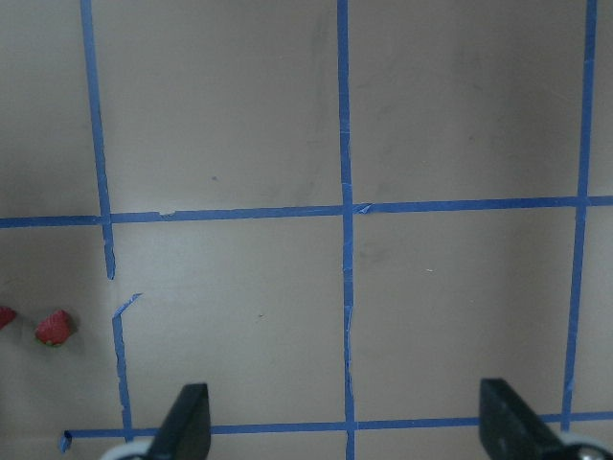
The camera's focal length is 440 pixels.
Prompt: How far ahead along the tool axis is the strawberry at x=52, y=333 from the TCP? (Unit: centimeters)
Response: 27 cm

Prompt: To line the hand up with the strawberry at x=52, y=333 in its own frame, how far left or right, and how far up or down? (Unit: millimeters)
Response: left: 269 mm; down: 72 mm

